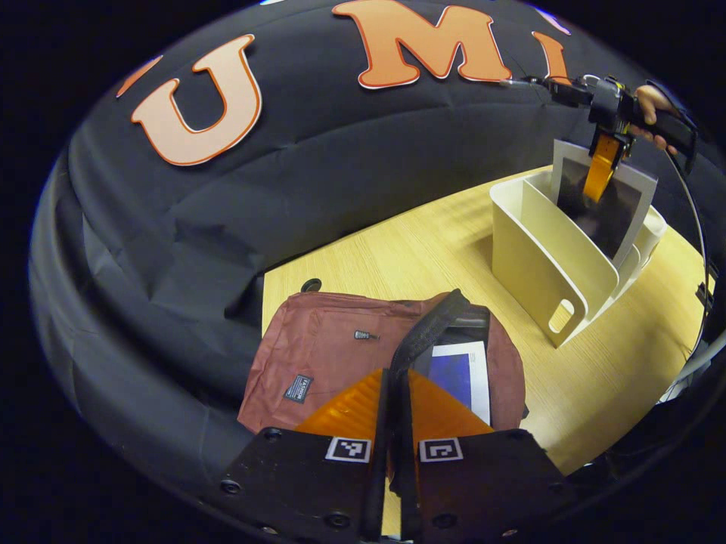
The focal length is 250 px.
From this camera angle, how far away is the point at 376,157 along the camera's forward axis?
490mm

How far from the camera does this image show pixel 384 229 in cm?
65.2

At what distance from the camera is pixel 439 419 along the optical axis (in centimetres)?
8.0

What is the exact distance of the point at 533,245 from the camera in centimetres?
25.5

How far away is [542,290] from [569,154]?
0.243 m

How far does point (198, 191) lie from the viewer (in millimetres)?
445

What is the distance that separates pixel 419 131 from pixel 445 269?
36.0cm

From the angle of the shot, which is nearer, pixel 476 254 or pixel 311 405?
pixel 311 405

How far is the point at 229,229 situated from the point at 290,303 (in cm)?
31.9

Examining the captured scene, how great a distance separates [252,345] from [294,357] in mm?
333

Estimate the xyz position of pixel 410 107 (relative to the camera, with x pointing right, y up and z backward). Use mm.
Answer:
(87, 393, -390)

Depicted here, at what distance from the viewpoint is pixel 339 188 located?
0.539 meters

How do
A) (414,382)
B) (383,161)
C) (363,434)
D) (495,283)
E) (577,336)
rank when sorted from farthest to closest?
(383,161) → (495,283) → (577,336) → (414,382) → (363,434)

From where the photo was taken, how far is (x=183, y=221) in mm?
488

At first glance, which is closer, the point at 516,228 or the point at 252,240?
the point at 516,228

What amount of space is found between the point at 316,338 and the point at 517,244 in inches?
13.49

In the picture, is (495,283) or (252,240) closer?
(495,283)

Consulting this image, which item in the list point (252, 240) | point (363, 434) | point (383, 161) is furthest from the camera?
point (252, 240)

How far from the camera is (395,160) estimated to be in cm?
50.6

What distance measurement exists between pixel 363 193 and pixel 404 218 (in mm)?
151

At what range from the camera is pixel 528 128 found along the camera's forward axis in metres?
0.463

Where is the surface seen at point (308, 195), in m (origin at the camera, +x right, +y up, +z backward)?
(-0.130, 0.204, -0.534)

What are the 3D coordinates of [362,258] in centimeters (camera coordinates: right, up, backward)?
(-0.1, 4.0, -60.7)
